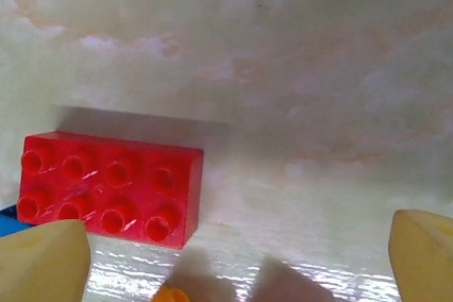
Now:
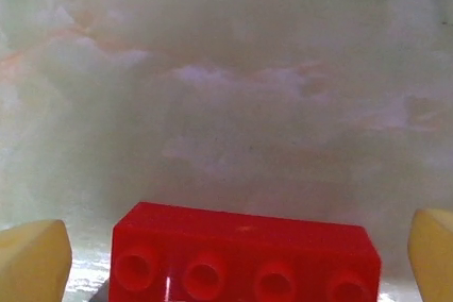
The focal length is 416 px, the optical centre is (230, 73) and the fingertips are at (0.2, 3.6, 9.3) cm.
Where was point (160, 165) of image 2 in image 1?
[70, 104]
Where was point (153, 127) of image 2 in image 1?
[67, 78]
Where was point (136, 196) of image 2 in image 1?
[53, 126]
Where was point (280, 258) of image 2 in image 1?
[123, 155]
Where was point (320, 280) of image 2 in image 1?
[147, 169]
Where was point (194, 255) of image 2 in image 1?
[69, 153]
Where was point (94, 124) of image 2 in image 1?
[28, 77]
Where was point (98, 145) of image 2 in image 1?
[31, 90]
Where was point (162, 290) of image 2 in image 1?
[49, 175]
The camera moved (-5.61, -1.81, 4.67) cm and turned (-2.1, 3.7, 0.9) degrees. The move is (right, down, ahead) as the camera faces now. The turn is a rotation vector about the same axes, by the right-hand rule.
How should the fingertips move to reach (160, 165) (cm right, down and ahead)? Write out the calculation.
In image 1: (70, 104)
Lens distortion: small
Without the rotation = (70, 104) rotated by (2.1, -3.7, -0.9) degrees = (39, 92)
Parallax in x = 39 - 160 = -121 px
Pixels from centre = 39 - 230 = -191 px
Depth = (focal length * move right - pixels from centre * move ahead) / parallax = (416 * (-5.61) - (-191) * 4.67) / (-121) = (-2333.76 - (-891.97)) / (-121) = -1441.79 / (-121) = 11.9 cm
Right of the camera = (x - centre x) * depth / focal length = (160 - 230) * 11.9 / 416 = -2.0 cm
Down from the camera = (y - centre y) * depth / focal length = (165 - 73) * 11.9 / 416 = 2.6 cm
From the fingertips = (right, down, depth) - fingertips = (-2.0, 2.6, 11.9) - (0.2, 3.6, 9.3) = (-2.2, -1.0, 2.6) cm
If I closed now, would that point be between the fingertips? no
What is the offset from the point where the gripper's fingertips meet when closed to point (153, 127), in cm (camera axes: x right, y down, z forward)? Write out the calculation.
In image 1: (67, 78)
Lens distortion: small
Without the rotation = (67, 78) rotated by (2.1, -3.7, -0.9) degrees = (35, 66)
Parallax in x = 35 - 153 = -118 px
Pixels from centre = 35 - 230 = -195 px
Depth = (focal length * move right - pixels from centre * move ahead) / parallax = (416 * (-5.61) - (-195) * 4.67) / (-118) = (-2333.76 - (-910.65)) / (-118) = -1423.11 / (-118) = 12.1 cm
Right of the camera = (x - centre x) * depth / focal length = (153 - 230) * 12.1 / 416 = -2.2 cm
Down from the camera = (y - centre y) * depth / focal length = (127 - 73) * 12.1 / 416 = 1.6 cm
From the fingertips = (right, down, depth) - fingertips = (-2.2, 1.6, 12.1) - (0.2, 3.6, 9.3) = (-2.4, -2.0, 2.8) cm
If I closed now, would that point be between the fingertips? no
